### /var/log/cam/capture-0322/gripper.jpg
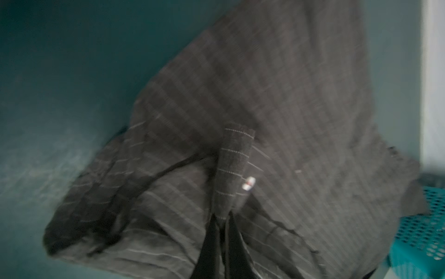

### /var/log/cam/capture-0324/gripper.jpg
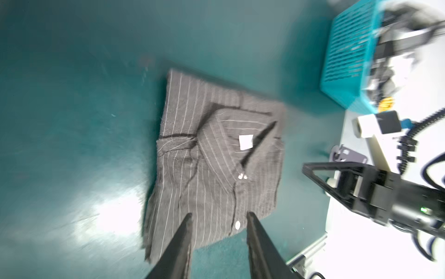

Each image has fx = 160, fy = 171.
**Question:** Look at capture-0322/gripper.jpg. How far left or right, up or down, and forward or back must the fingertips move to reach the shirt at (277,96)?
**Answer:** 2.2 inches right, 2.1 inches up and 3.3 inches forward.

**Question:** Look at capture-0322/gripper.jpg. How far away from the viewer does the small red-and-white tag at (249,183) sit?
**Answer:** 5.9 inches.

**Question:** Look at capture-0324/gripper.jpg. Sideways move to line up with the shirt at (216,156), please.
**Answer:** 0.1 inches left.

